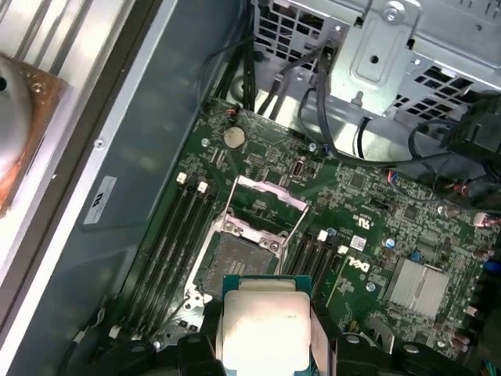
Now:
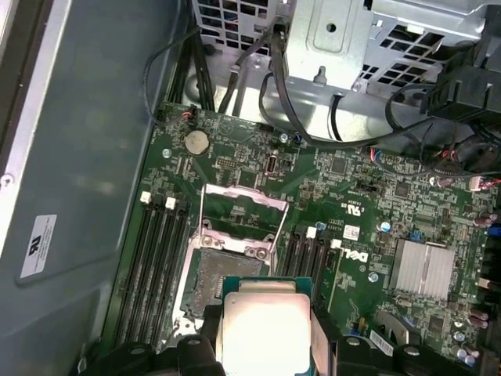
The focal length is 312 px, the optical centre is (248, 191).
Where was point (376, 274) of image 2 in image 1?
[373, 284]
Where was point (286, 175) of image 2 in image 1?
[308, 181]
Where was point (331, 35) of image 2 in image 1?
[373, 66]
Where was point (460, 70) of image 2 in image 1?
[482, 114]
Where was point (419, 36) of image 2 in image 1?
[450, 79]
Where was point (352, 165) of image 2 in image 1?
[369, 182]
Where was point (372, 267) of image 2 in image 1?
[371, 277]
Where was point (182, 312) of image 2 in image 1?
[194, 286]
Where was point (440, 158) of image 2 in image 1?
[451, 190]
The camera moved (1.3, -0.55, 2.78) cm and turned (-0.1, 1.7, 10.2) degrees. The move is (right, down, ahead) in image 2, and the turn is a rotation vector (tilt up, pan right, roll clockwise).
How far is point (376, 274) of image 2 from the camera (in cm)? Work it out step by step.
Match in image 1: (373, 284)
Lens distortion: small
Corrected for the turn = (373, 284) rotated by (0.1, -1.7, -10.2) degrees = (377, 260)
Shift in y = 260 - 274 = -14 px
Pixels from centre = 260 - 191 = 69 px
Depth = (focal length * move down - pixels from centre * move ahead) / shift = (312 * (-0.55) - 69 * 2.78) / (-14) = (-171.6 - 191.82) / (-14) = -363.42 / (-14) = 26.0 cm
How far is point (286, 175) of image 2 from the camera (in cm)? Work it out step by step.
Match in image 1: (308, 181)
Lens distortion: small
Corrected for the turn = (308, 181) rotated by (0.1, -1.7, -10.2) degrees = (296, 171)
Shift in x = 296 - 286 = 10 px
Pixels from centre = 296 - 248 = 48 px
Depth = (focal length * move right - pixels from centre * move ahead) / shift = (312 * 1.3 - 48 * 2.78) / 10 = (405.6 - 133.44) / 10 = 272.16 / 10 = 27.2 cm
